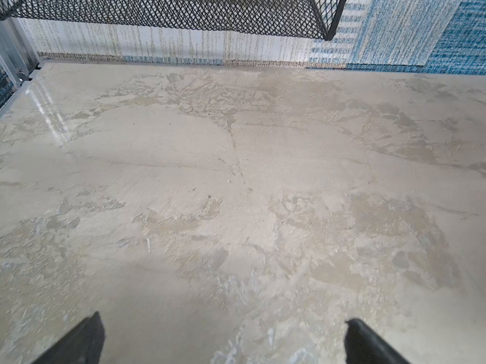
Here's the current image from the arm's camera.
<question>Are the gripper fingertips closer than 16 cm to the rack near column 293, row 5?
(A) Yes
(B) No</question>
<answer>B</answer>
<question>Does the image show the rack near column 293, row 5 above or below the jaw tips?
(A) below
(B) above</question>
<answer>B</answer>
